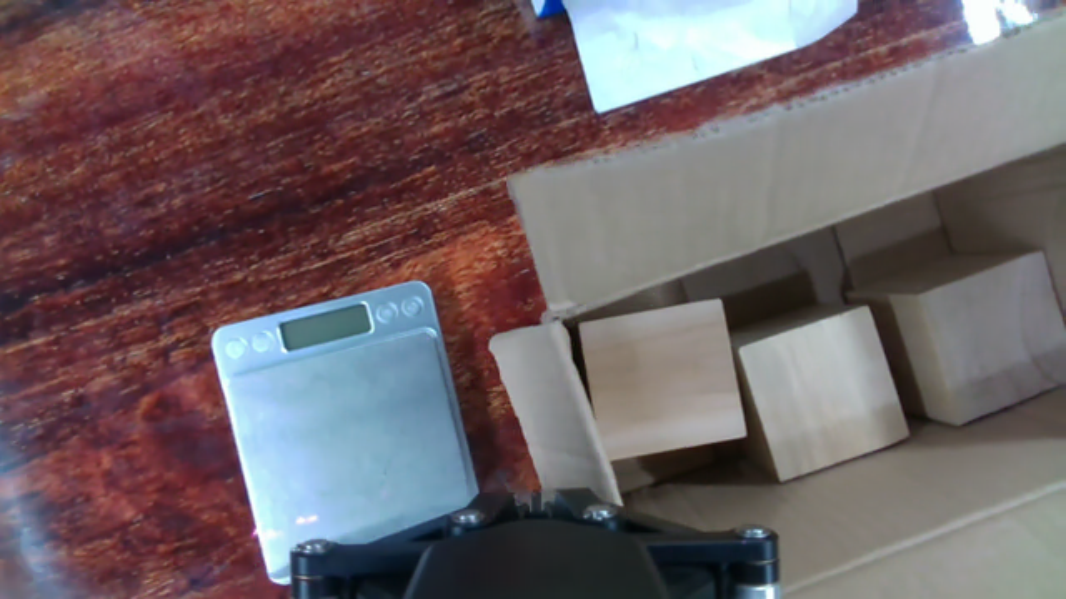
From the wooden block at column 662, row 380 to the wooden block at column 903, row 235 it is 0.162 m.
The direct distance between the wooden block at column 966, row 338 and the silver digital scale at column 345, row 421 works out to 0.278 m.
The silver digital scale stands 0.017 m high.
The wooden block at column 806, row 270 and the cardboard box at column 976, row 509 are 0.155 m apart.
